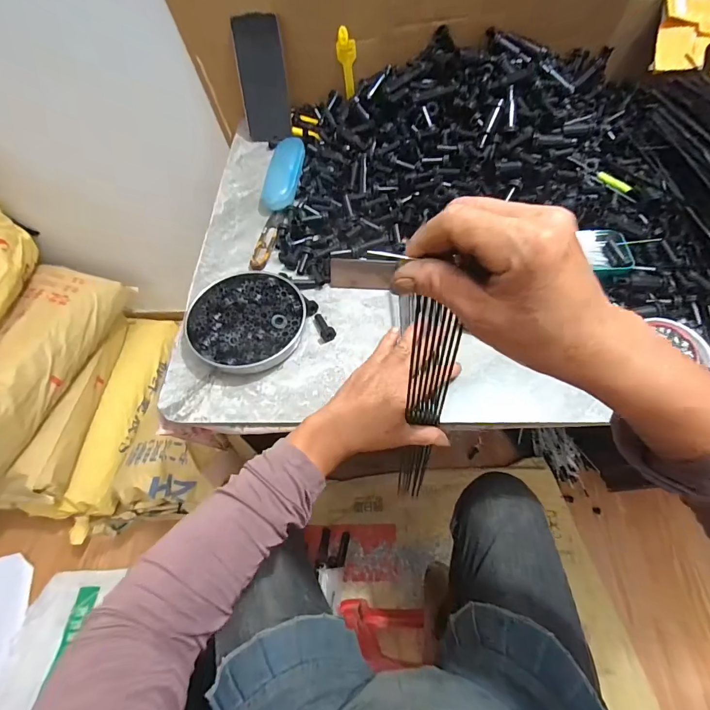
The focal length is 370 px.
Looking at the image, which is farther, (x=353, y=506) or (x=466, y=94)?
(x=353, y=506)

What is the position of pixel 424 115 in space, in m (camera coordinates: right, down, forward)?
(0.103, -0.357, 0.548)

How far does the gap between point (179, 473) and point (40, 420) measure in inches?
14.21

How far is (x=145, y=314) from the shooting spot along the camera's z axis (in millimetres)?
1396

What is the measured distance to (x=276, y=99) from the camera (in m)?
0.64

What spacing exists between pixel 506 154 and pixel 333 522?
985 mm

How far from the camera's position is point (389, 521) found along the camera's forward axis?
107.1cm

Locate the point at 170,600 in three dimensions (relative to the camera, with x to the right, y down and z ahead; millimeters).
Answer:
(-125, 167, 250)

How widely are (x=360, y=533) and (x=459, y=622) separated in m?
0.60

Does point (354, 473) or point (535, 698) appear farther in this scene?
point (354, 473)

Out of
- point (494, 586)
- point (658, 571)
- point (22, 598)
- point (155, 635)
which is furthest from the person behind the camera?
point (22, 598)

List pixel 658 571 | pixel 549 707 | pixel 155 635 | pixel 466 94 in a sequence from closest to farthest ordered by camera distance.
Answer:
1. pixel 155 635
2. pixel 549 707
3. pixel 466 94
4. pixel 658 571

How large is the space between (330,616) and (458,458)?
779mm

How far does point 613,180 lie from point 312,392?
0.53 metres

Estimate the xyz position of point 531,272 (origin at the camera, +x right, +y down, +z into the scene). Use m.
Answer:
(0.079, -0.037, 0.165)

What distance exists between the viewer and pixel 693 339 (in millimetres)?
419

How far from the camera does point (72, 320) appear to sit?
3.153 feet

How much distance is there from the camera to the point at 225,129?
75.2cm

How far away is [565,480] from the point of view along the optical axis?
1.10 meters

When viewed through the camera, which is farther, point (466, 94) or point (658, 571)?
point (658, 571)

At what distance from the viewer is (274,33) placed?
58.7cm

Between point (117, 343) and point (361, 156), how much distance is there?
99.4 centimetres

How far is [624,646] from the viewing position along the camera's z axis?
934 mm
